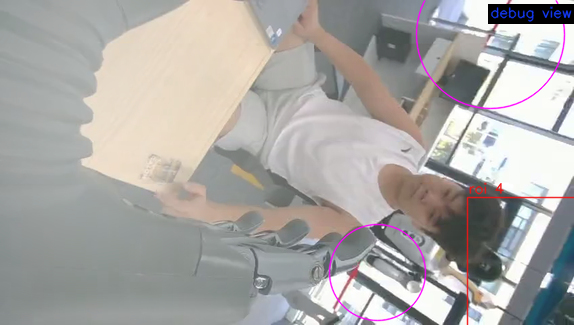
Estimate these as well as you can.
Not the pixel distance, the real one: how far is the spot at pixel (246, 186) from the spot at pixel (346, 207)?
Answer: 1523 mm
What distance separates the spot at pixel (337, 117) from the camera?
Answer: 990 mm
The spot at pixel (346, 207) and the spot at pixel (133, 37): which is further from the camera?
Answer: the spot at pixel (346, 207)
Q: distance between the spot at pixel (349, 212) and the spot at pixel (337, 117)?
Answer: 320 mm
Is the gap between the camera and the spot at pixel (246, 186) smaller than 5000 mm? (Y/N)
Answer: Y
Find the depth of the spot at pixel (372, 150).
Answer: 922 mm
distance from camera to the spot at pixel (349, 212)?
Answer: 929 mm
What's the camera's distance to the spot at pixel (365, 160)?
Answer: 918 mm
